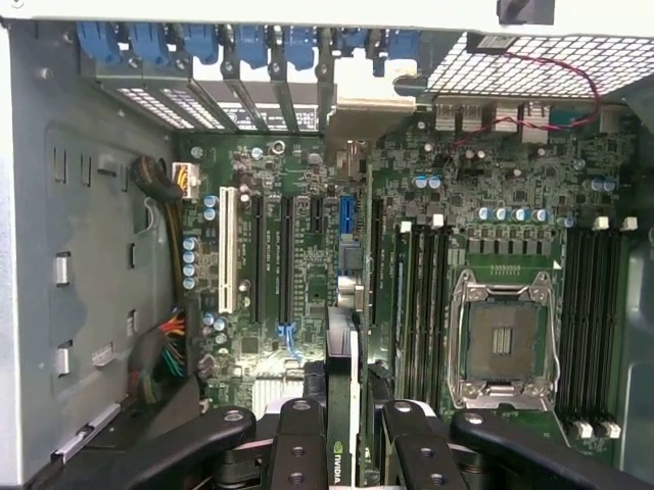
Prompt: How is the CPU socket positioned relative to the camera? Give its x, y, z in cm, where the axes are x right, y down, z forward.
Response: (12.8, 8.1, 29.0)

